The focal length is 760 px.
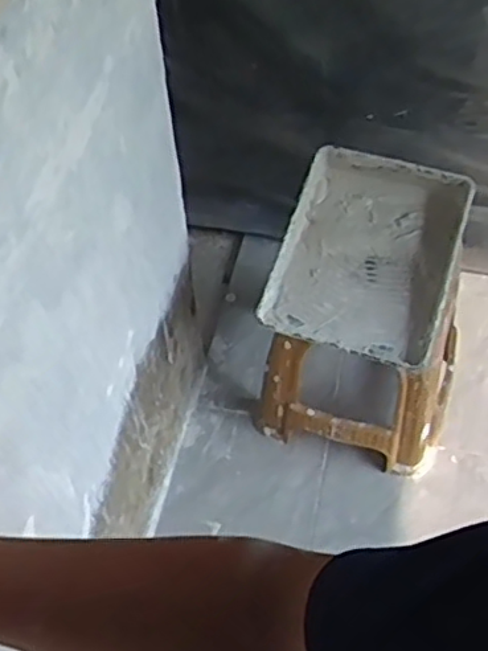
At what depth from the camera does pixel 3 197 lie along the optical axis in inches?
26.35

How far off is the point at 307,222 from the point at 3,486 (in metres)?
0.653

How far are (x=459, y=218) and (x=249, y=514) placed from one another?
65.1 cm

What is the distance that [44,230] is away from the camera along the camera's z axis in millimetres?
759

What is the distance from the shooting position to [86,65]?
2.548ft

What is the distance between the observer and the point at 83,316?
91.8 cm

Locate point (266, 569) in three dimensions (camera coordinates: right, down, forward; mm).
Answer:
(12, 129, 409)

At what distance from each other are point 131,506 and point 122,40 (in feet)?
2.491

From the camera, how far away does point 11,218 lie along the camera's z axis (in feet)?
2.267

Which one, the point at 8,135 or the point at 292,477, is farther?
the point at 292,477

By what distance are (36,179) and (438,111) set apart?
77.3cm

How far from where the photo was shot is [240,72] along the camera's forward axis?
126.8 centimetres

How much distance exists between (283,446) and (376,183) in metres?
0.555

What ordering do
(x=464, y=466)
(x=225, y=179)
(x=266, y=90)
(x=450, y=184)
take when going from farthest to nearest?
1. (x=225, y=179)
2. (x=464, y=466)
3. (x=266, y=90)
4. (x=450, y=184)

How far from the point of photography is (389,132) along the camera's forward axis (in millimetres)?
1314

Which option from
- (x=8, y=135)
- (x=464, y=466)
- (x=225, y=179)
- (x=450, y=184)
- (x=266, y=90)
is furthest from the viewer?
(x=225, y=179)

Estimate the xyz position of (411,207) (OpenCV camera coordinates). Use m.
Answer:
(0.267, -0.188, 1.195)

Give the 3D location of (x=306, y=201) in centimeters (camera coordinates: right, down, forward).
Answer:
(10.3, -20.4, 124.4)

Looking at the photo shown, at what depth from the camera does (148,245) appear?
1083 mm

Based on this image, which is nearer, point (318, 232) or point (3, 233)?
point (3, 233)

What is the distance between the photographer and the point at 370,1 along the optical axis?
1071 mm

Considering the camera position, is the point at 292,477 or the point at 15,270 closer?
the point at 15,270

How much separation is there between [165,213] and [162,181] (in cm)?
6.6
